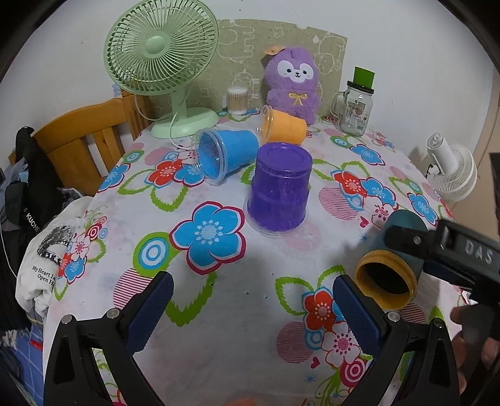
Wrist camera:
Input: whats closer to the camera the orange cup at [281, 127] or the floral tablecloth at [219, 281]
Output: the floral tablecloth
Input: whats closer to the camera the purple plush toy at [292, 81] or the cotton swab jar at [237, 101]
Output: the purple plush toy
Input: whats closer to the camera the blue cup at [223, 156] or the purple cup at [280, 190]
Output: the purple cup
